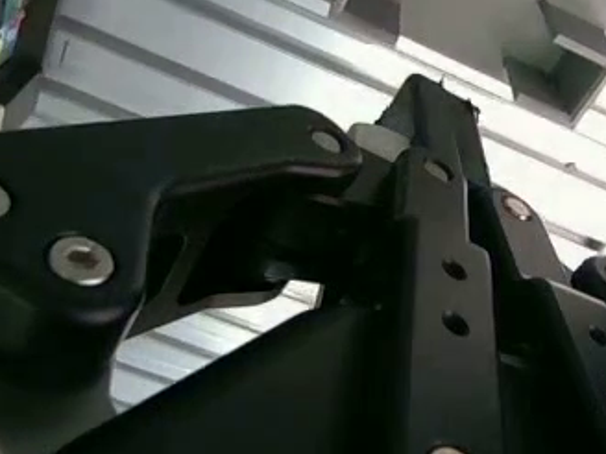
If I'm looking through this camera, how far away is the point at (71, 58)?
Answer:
15.3 inches
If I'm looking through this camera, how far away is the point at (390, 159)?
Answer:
5.2 inches
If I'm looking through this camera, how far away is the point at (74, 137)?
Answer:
3.6 inches
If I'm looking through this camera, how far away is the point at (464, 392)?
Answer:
3.0 inches
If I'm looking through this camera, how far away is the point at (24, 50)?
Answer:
14.5 inches
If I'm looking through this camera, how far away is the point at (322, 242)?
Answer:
4.5 inches
